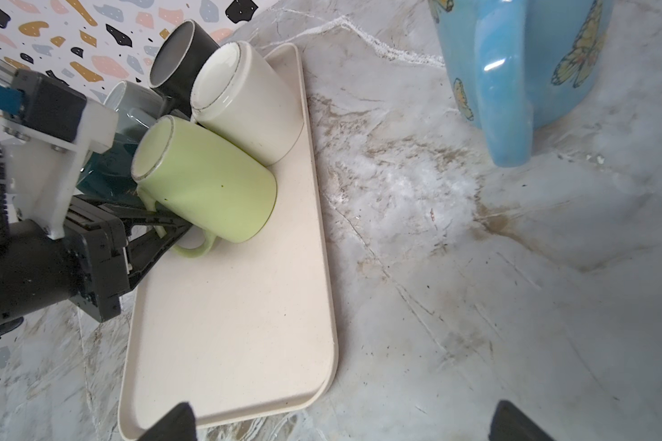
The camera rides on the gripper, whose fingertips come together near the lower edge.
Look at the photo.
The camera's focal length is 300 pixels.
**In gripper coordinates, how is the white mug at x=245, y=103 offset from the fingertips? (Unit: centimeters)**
left 9.0 centimeters, then up 7.3 centimeters, then forward 22.8 centimeters

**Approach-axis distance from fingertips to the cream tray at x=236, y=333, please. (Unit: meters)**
roughly 0.153 meters

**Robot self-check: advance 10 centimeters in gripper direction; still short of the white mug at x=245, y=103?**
yep

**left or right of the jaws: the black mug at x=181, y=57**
left

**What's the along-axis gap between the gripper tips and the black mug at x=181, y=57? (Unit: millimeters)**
roughly 278 millimeters

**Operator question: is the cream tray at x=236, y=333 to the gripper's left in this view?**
yep

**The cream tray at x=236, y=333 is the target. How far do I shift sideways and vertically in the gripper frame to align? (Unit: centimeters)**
left 10.1 centimeters, then down 10.4 centimeters

